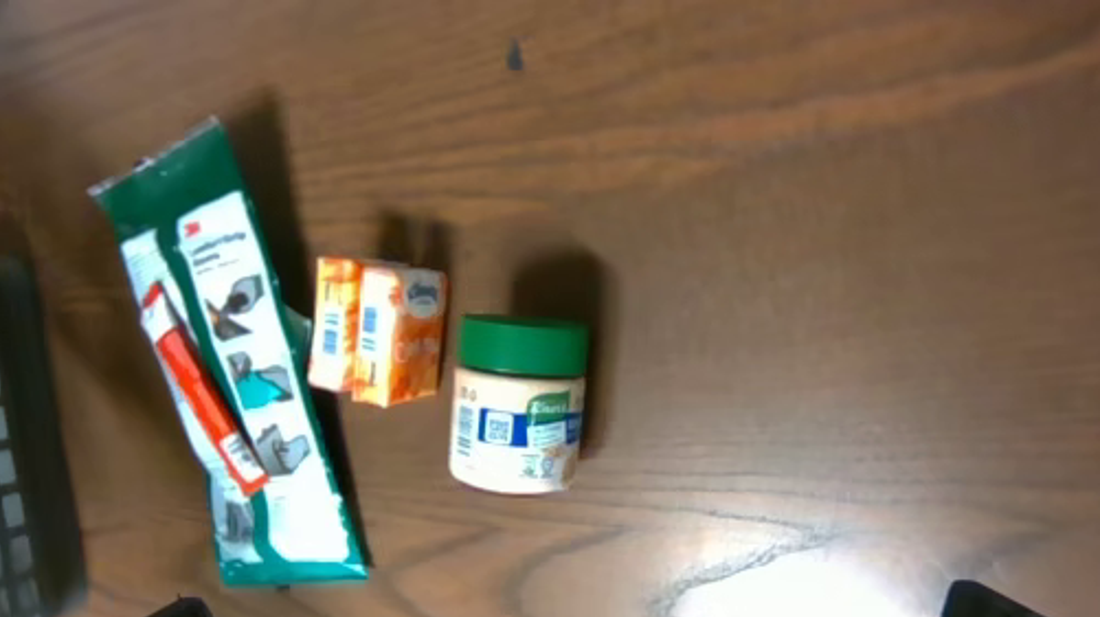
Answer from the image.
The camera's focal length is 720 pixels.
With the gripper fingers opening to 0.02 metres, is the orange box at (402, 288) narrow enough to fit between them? No.
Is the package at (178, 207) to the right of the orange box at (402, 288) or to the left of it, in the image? Left.
